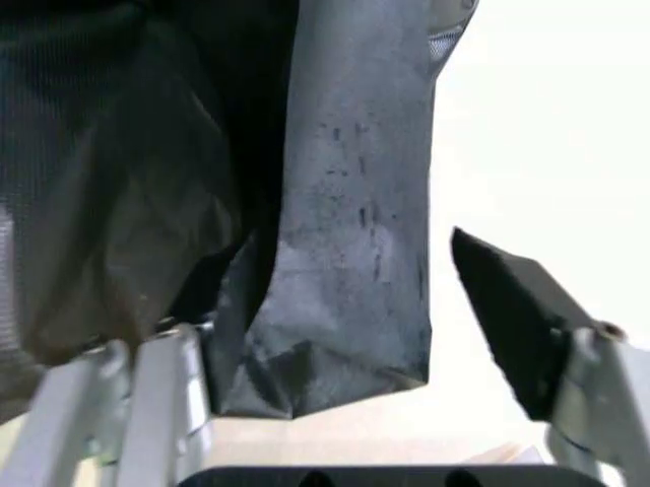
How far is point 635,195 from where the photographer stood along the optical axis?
13.37 inches

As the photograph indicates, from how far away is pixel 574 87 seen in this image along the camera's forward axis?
0.30m

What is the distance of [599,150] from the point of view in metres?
0.32

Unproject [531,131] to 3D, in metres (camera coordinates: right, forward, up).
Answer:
(0.197, 0.305, 0.080)

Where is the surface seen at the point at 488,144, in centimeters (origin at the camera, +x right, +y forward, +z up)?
(15.5, 30.4, 7.0)

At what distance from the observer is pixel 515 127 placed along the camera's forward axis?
0.992 feet

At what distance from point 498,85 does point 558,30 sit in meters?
0.06

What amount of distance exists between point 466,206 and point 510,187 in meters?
0.04

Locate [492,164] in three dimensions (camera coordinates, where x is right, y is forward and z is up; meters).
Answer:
(0.161, 0.309, 0.057)

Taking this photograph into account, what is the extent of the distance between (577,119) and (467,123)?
0.11 meters

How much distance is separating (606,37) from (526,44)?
0.07 metres

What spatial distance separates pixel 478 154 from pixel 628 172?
16.7 centimetres

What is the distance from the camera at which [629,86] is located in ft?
0.99

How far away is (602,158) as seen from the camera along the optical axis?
0.32 m

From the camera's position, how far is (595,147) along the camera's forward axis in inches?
12.56

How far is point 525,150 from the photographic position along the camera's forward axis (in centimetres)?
31.1

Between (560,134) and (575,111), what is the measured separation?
0.02 m

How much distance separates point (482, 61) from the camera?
0.28 m
